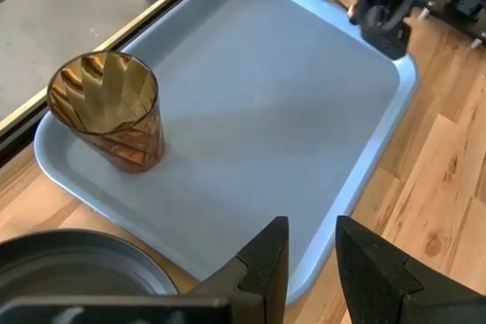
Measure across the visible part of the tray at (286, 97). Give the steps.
Real size ≈ 35.2 cm
Edge pixels: (125, 47), (355, 201)
Apparent size = sqrt((355 - 125)^2 + (201 - 47)^2) = 277 px
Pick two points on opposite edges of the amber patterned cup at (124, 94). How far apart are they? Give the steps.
Real size ≈ 8.7 cm
Edge pixels: (86, 142), (147, 67)
Apparent size = sqrt((147 - 86)^2 + (142 - 67)^2) = 97 px
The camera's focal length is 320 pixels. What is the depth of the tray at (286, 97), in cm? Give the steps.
Distance from the camera = focal length * real size / apparent size = 320 * 35.2 / 277 = 40.7 cm
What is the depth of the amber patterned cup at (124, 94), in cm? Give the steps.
Distance from the camera = focal length * real size / apparent size = 320 * 8.7 / 97 = 28.7 cm
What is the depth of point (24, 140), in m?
0.350
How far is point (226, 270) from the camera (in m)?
0.068
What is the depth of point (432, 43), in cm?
55.1
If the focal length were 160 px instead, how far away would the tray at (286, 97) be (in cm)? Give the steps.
Distance from the camera = focal length * real size / apparent size = 160 * 35.2 / 277 = 20.3 cm
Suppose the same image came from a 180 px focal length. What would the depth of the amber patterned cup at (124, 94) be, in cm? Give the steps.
Distance from the camera = focal length * real size / apparent size = 180 * 8.7 / 97 = 16.1 cm
